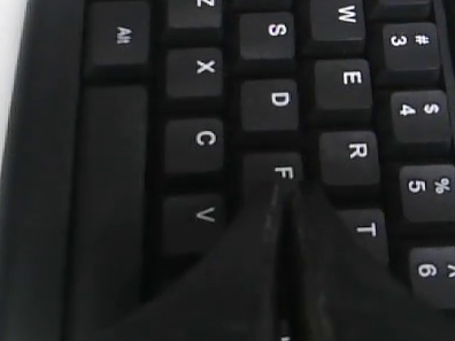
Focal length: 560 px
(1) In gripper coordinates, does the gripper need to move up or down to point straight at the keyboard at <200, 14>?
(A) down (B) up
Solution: (B) up
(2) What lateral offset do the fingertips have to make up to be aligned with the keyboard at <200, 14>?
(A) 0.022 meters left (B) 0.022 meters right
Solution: (A) 0.022 meters left
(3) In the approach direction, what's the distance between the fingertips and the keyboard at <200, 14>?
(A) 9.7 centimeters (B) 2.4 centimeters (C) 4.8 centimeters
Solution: (C) 4.8 centimeters
